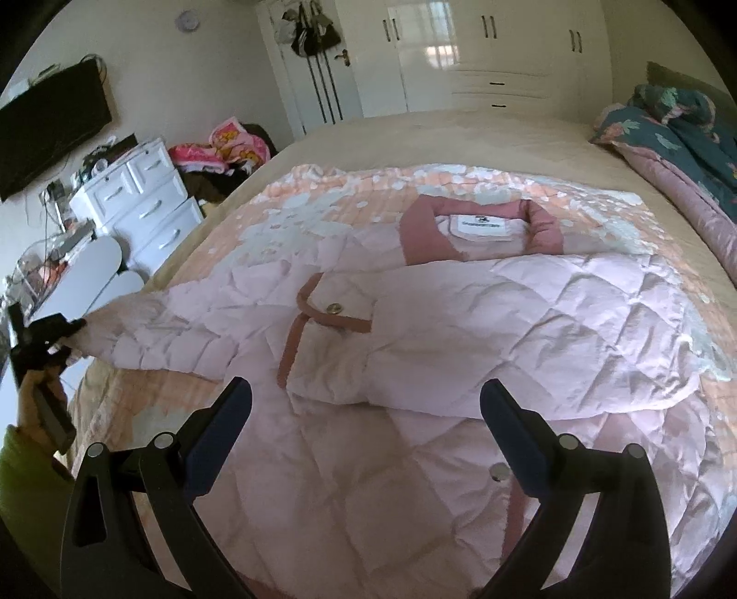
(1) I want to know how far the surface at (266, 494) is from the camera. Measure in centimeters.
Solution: 18cm
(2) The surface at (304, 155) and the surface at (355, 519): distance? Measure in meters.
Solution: 1.06m
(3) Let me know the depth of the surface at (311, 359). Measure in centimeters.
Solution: 23cm
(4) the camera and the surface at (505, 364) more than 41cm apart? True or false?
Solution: False
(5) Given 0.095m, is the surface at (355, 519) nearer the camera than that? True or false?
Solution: False
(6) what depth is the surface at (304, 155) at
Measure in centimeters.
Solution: 93cm
